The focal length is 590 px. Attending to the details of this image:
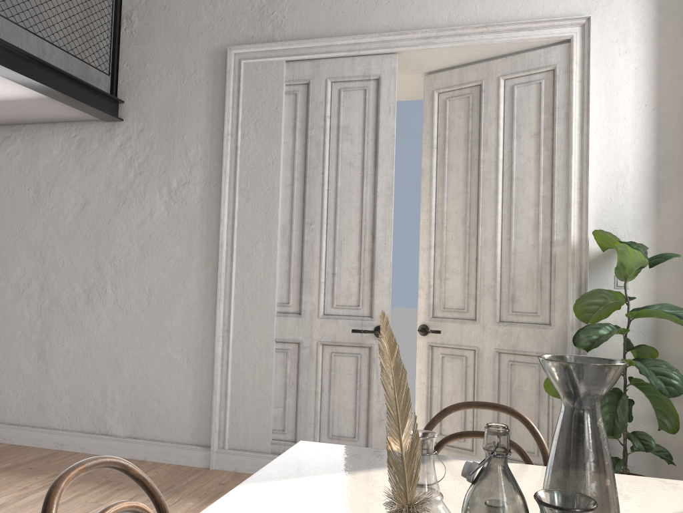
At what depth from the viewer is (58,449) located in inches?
172

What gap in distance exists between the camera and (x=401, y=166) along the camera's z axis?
145ft

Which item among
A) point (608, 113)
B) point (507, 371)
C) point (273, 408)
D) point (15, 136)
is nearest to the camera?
point (608, 113)

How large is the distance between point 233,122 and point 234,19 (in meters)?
0.75

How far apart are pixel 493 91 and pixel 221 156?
1915mm

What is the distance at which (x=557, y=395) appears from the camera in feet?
10.9

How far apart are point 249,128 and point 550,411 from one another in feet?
8.85

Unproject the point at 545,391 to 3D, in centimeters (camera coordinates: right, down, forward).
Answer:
(115, 73, 333)

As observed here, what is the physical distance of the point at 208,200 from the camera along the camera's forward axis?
13.7 feet

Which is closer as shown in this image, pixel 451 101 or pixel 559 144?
pixel 559 144

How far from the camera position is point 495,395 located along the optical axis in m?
3.78

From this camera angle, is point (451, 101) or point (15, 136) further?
point (15, 136)

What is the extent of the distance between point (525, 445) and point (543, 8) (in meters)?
2.70

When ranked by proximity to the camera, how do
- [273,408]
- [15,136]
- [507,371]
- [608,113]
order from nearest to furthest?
[608,113] < [507,371] < [273,408] < [15,136]

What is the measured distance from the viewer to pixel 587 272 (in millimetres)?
3448

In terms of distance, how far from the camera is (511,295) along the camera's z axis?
12.3 feet

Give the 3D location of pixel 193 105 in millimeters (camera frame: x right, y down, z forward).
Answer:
(-1069, -1121, 4262)

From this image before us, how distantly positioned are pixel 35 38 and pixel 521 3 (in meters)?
3.68

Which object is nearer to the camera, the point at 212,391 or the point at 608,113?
the point at 608,113

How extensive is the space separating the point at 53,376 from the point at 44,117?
194 cm

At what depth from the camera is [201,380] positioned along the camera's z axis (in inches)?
162

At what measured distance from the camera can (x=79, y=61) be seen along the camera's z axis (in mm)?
4547

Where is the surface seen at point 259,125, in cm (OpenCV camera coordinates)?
(-57, -94, 411)
